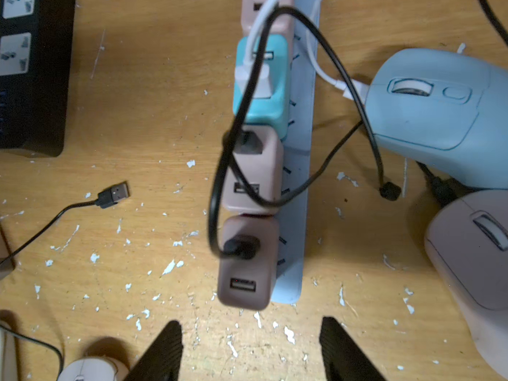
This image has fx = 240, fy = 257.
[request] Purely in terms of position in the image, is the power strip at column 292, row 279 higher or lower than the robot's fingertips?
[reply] higher
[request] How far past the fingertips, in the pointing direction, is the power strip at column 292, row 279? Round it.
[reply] roughly 0.05 meters
